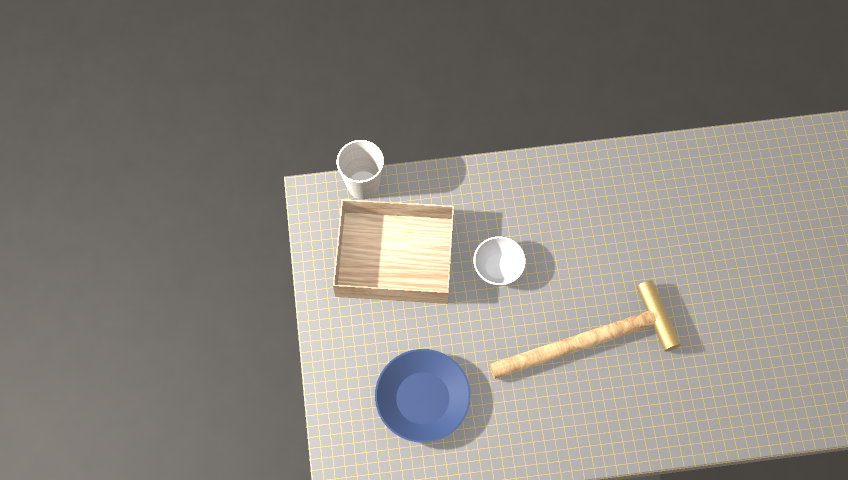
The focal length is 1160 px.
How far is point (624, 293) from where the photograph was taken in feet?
6.00

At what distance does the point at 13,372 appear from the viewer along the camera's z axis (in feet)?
7.93

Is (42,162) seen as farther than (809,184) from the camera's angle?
Yes

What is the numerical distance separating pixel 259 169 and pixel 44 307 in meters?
0.55

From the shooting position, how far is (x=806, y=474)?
233.1 centimetres

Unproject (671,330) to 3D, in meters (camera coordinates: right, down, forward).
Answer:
(0.379, 0.139, 1.779)

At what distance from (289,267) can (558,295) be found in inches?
33.13

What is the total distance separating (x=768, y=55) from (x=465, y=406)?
1.38m

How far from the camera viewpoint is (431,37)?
8.911ft

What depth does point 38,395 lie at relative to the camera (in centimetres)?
240.0

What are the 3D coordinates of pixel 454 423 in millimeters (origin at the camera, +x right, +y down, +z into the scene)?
(46, 274, 1733)

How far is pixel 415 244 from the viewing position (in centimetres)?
185.8

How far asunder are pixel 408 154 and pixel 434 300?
2.761 feet

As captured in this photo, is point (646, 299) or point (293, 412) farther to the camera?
point (293, 412)

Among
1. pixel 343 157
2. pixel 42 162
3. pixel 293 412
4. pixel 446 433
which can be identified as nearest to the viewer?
pixel 446 433

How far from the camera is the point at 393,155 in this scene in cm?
260.2

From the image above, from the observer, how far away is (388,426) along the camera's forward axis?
1.73 m
